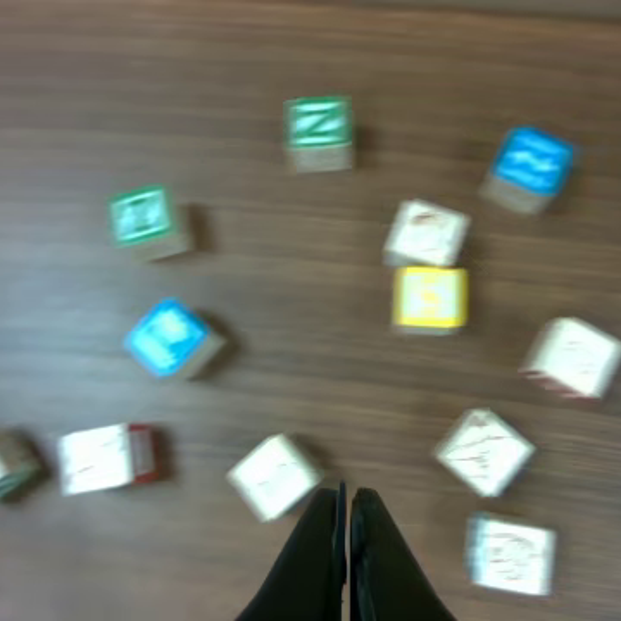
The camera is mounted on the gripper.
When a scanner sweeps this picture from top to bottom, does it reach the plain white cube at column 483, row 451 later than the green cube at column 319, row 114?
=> yes
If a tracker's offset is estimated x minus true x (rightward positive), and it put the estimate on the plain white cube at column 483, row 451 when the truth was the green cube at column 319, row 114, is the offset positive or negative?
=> positive
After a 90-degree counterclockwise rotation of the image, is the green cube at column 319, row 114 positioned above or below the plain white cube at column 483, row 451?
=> below
